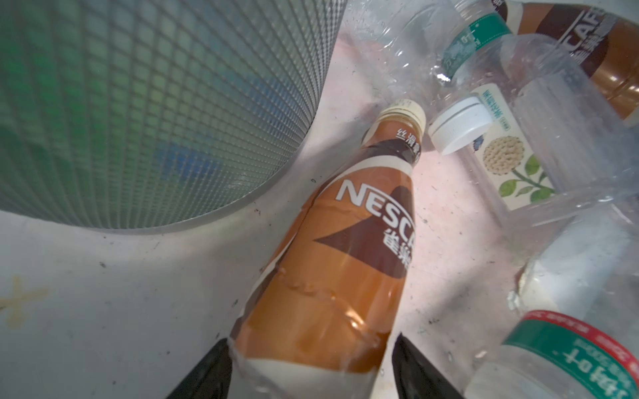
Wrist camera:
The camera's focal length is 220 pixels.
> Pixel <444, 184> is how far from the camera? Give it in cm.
It's about 16 cm away.
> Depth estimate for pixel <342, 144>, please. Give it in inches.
6 in, roughly.
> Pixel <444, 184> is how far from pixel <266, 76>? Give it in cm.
Around 15 cm.
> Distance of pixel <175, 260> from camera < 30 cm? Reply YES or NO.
YES
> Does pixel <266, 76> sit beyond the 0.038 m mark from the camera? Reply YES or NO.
YES
